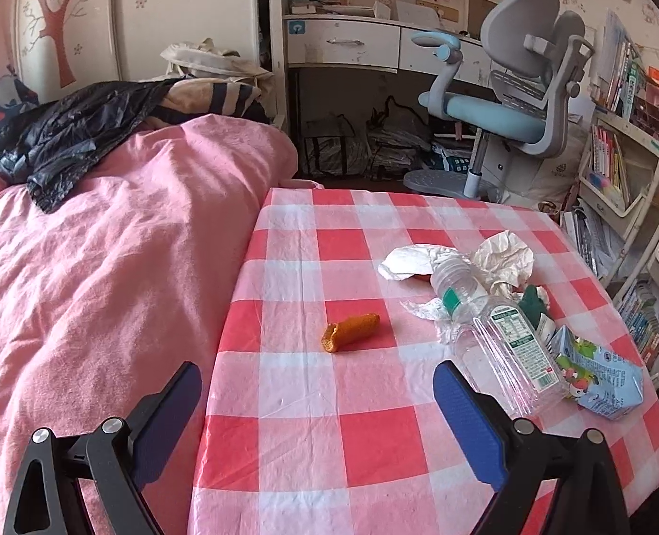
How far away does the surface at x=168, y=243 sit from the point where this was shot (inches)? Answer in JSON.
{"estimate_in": 10.2}

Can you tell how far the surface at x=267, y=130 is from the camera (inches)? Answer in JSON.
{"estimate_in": 21.2}

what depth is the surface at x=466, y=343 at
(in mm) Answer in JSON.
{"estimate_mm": 243}

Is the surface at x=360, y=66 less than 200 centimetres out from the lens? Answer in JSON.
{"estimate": true}

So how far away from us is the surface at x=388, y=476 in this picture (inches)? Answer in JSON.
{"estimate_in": 6.2}

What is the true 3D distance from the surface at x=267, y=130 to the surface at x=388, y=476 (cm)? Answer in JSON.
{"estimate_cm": 58.8}

